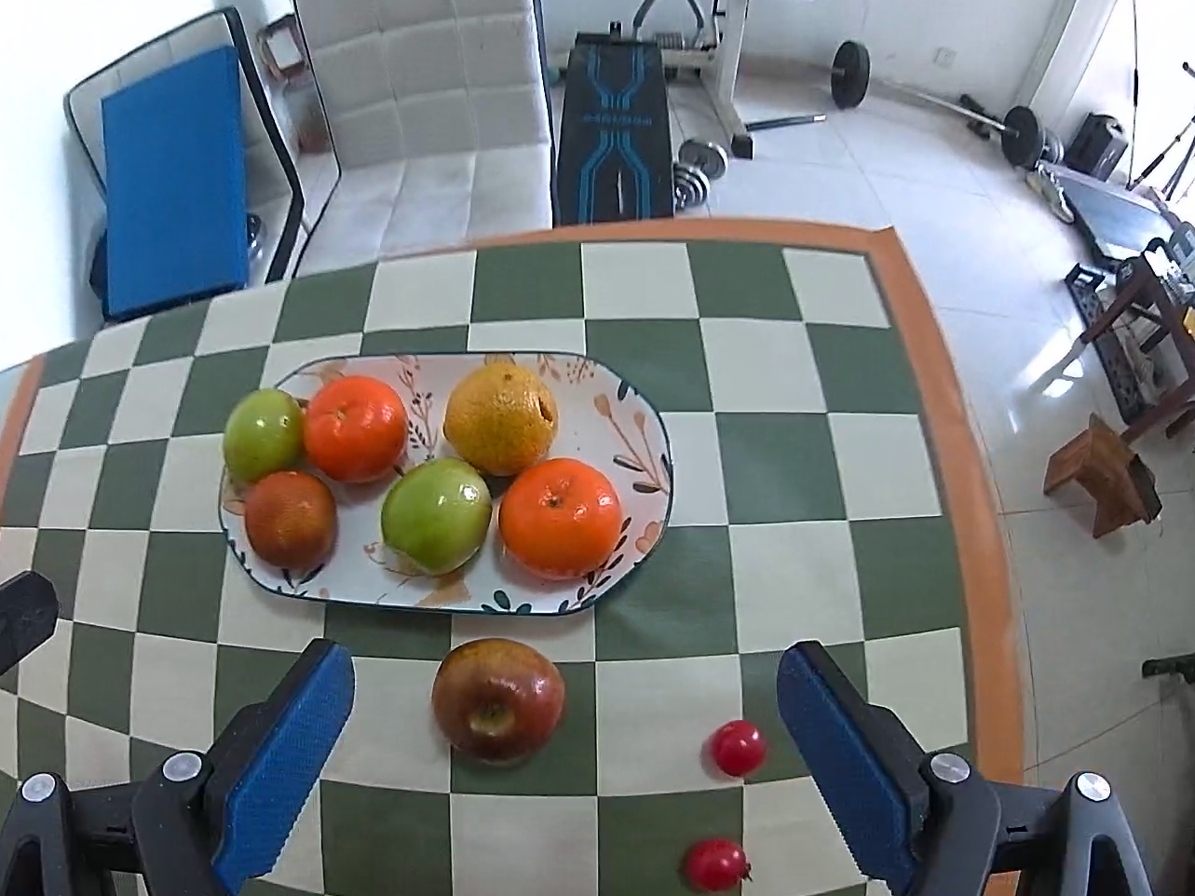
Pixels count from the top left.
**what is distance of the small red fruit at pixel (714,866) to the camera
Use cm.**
I'd say 24.1 centimeters.

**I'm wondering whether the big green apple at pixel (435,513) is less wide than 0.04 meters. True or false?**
False

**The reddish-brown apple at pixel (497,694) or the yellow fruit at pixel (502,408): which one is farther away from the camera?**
Probably the yellow fruit.

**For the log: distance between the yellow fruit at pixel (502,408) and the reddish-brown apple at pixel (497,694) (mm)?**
~141 millimeters

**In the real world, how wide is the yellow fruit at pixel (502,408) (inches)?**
Roughly 2.3 inches.

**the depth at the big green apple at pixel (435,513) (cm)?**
Roughly 28.2 centimeters.

